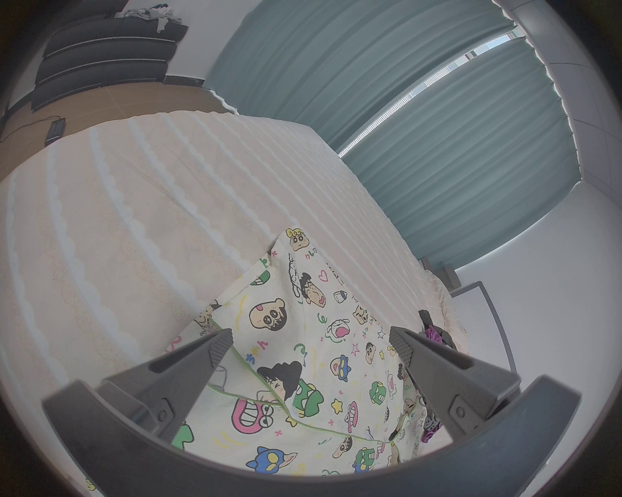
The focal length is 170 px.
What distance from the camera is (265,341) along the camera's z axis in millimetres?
165

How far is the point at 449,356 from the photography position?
0.047 metres

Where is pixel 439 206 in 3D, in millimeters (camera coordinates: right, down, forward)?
(1166, -374, 1260)

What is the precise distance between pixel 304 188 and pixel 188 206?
0.959 ft

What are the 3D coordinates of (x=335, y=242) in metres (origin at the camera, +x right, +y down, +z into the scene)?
(0.060, -0.012, 0.387)

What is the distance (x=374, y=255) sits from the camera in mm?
535

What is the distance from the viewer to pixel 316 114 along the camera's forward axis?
1.143 m

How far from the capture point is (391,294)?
18.96 inches

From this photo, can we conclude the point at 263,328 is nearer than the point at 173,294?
No

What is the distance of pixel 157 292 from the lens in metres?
0.119

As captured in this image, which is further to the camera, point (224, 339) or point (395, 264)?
point (395, 264)

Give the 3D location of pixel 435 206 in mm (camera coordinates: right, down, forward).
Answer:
(1127, -376, 1271)

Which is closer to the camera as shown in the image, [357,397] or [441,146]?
[357,397]

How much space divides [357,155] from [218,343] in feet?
4.828

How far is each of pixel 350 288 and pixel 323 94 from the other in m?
1.471

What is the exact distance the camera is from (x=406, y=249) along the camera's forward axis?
42.22 inches

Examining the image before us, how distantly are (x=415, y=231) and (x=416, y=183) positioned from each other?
0.481m

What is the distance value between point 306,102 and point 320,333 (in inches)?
62.36

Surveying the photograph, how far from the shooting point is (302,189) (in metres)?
0.406

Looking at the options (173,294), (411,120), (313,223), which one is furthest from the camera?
(411,120)

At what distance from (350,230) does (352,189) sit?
373mm

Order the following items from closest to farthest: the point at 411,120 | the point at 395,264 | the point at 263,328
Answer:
the point at 263,328 < the point at 395,264 < the point at 411,120

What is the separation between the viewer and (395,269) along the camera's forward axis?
64.0 centimetres
